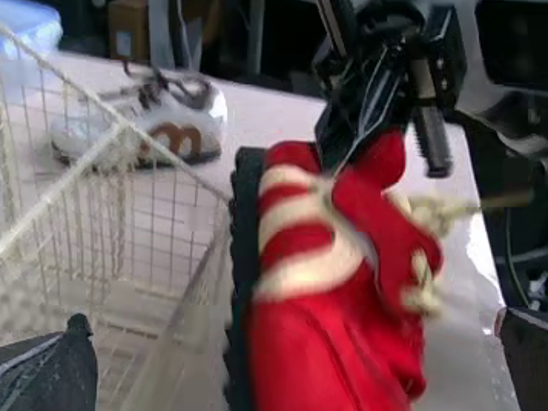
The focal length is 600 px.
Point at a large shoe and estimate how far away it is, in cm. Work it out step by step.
Pixel: (333, 298)
Edge pixels: (227, 357), (421, 365)
Span in the image = √((421 − 227)² + (365 − 357)²) = 194 px
True span ≈ 5.8 cm
Distance from the camera = focal length × true span / span in the image = 600 × 5.8 / 194 = 17.9 cm
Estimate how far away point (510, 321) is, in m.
0.10
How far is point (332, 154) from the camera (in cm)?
22.5
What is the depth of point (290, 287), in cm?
17.8
